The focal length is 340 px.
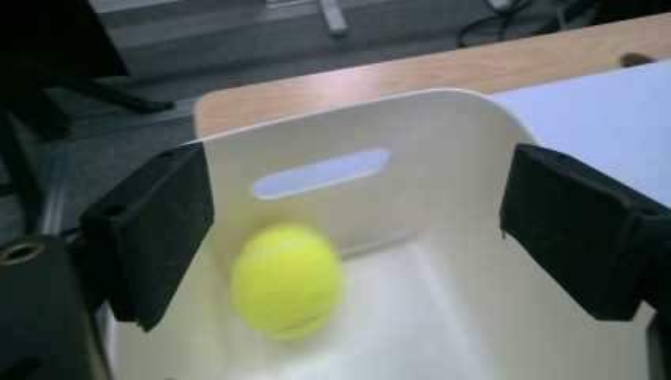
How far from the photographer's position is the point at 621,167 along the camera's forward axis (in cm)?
31.9

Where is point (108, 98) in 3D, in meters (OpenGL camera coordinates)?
(-0.728, 0.293, -1.098)

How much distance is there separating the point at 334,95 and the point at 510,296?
26.5 centimetres

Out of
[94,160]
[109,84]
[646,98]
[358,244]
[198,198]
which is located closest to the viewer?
[198,198]

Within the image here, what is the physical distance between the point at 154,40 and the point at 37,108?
1.739 ft

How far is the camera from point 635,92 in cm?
37.3

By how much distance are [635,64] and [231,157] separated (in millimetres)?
528

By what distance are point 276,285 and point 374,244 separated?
0.10 meters

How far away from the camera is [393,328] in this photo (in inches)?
9.55

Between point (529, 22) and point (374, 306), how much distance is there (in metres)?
1.78

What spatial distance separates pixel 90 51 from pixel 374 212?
1.22 m

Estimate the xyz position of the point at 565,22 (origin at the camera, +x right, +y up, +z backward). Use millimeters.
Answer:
(923, 663, -1349)

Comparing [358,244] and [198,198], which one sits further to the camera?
[358,244]

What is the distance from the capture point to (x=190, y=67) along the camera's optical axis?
4.338 ft

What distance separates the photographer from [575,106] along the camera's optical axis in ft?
1.18

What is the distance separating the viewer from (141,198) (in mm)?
68

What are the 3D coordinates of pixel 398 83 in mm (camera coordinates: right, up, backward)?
(75, 124, -398)

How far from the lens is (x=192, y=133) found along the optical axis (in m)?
1.18

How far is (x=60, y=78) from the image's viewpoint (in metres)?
1.01

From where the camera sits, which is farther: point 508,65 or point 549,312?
point 508,65

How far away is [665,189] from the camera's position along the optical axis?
0.31 metres

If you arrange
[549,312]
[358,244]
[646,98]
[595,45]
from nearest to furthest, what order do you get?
[549,312] < [358,244] < [646,98] < [595,45]

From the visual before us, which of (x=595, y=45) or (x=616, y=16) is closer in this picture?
(x=595, y=45)
